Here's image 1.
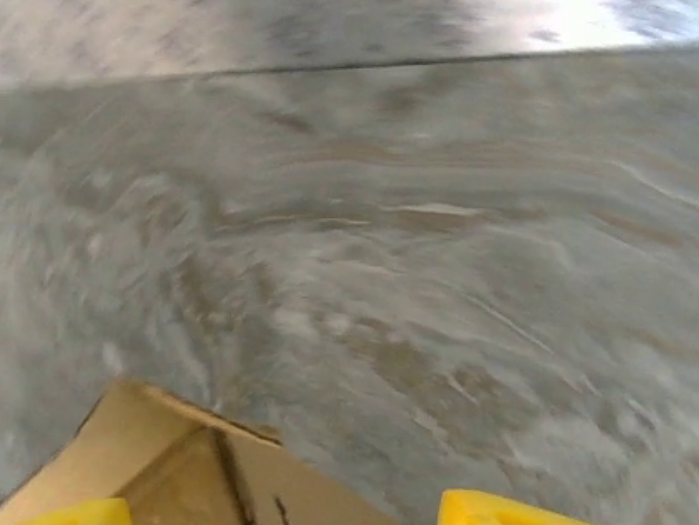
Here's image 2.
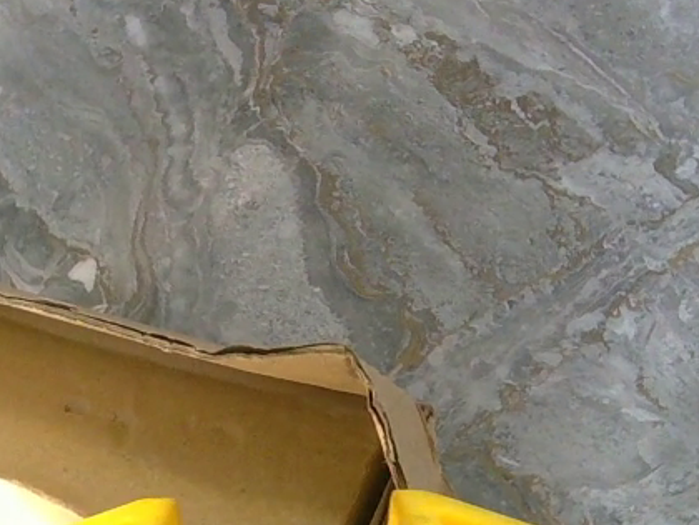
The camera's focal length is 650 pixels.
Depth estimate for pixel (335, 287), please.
Approx. 33.8 cm.
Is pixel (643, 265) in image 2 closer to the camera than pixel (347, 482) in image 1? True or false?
True.
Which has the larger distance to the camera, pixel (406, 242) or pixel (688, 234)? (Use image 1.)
Pixel (406, 242).
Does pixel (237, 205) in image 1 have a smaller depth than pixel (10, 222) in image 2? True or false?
False.
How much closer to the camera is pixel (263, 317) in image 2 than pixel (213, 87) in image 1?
20.7 cm.
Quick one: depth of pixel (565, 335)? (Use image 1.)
Approx. 35.0 cm.
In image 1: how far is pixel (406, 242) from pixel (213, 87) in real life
Approx. 24.5 cm.
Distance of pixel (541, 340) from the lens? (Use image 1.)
Approx. 35.4 cm.
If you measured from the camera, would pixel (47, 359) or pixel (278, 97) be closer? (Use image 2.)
Pixel (47, 359).
